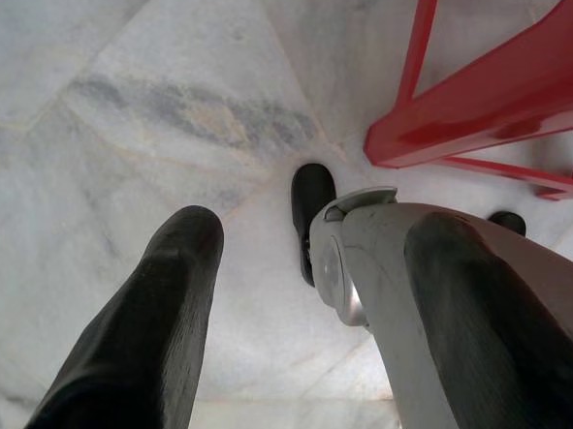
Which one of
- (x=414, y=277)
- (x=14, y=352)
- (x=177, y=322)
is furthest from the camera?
(x=14, y=352)

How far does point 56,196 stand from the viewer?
646 millimetres

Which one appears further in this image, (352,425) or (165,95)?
(352,425)

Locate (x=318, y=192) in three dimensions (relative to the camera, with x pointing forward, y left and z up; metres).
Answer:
(0.615, -0.050, 0.034)

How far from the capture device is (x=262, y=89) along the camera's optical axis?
622mm

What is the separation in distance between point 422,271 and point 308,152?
0.552m

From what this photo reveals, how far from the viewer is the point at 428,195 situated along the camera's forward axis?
63.6 centimetres

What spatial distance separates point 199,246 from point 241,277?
581 millimetres

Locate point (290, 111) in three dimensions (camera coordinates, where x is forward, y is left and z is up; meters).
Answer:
(0.625, -0.006, 0.161)

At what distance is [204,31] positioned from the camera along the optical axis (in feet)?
2.011

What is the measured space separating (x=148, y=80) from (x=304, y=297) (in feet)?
1.410

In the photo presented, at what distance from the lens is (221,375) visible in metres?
0.671

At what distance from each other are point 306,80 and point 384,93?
0.123 metres

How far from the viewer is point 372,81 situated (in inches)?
24.36

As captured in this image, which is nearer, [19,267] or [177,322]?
[177,322]

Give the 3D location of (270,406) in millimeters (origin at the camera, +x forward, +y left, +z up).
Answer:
(677, 28, -332)

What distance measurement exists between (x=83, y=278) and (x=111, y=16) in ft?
1.385

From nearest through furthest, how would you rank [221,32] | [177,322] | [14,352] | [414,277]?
[177,322], [414,277], [221,32], [14,352]

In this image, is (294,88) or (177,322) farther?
(294,88)

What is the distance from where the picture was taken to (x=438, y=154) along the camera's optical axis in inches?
18.36

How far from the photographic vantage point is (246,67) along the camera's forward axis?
61.8cm

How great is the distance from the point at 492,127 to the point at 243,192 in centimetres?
39.5

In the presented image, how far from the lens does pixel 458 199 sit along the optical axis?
0.637 metres
